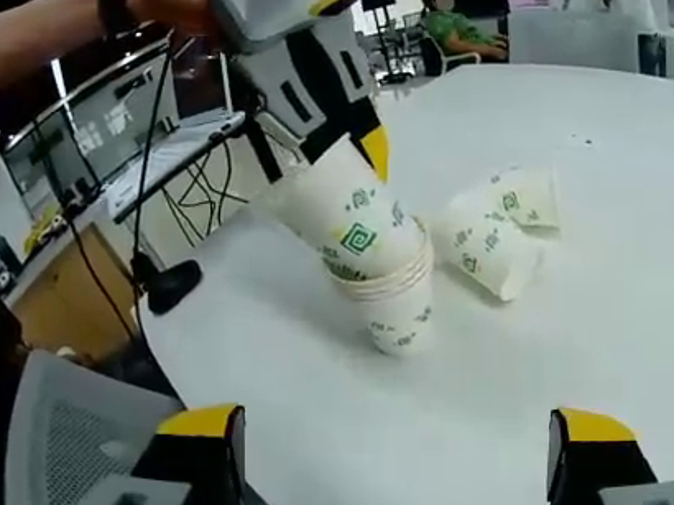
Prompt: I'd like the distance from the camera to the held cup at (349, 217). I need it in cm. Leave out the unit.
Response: 19.6

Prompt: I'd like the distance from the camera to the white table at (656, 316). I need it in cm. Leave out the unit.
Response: 18.9

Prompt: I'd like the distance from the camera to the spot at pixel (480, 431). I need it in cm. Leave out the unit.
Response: 19.8

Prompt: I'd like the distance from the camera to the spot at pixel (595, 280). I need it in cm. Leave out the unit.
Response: 24.4

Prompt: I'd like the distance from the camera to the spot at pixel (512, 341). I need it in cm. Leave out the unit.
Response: 24.0

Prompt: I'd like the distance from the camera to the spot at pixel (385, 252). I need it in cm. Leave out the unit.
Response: 20.7

